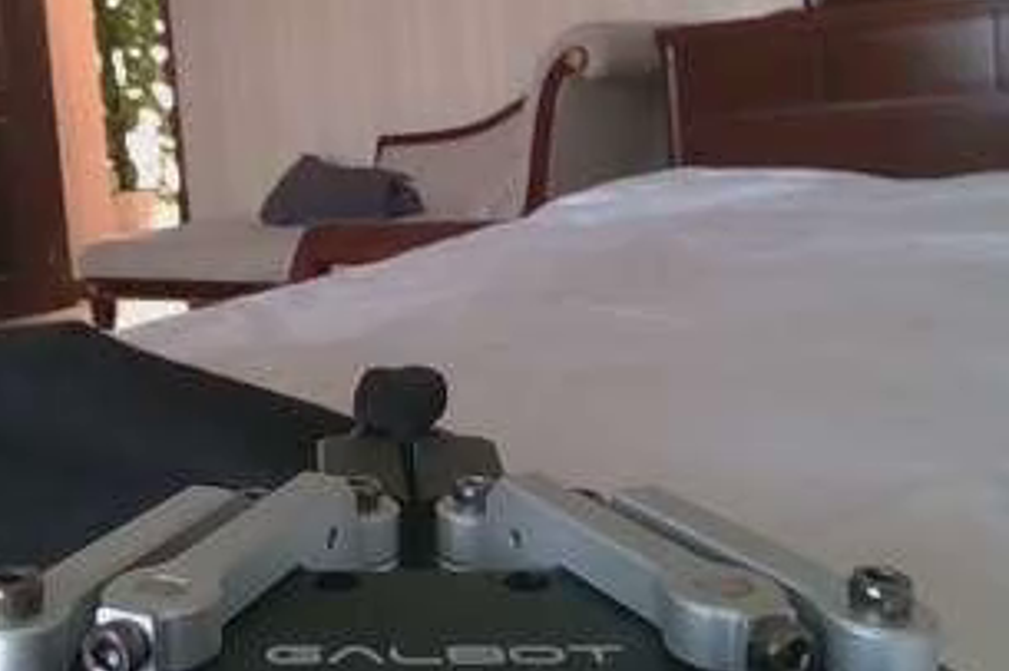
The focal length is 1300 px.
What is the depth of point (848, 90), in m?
2.908
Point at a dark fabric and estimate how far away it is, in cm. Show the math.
Pixel: (319, 193)
Edges: (270, 194), (412, 182)
Span in the image = √((412 − 270)² + (194 − 182)²) = 143 px
Real span ≈ 45.4 cm
Distance from the camera = focal length × real span ÷ span in the image = 1300 × 45.4 ÷ 143 = 412.7 cm
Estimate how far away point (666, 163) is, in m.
3.507
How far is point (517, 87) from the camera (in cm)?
394.4
